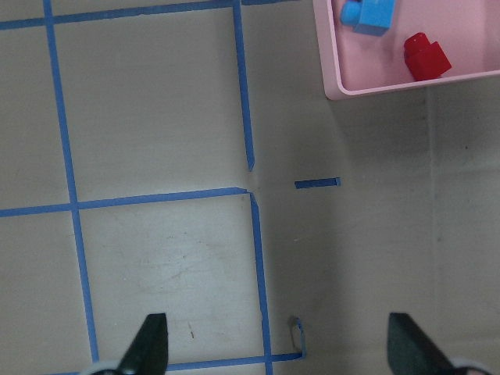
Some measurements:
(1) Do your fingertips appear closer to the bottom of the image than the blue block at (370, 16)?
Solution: yes
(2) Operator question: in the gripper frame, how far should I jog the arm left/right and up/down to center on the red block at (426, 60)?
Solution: right: 194 mm, up: 180 mm
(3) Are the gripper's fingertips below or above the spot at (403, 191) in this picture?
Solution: below
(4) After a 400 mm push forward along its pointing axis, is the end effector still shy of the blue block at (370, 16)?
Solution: no
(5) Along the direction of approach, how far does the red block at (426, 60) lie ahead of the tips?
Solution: 298 mm
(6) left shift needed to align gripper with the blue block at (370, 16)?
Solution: no
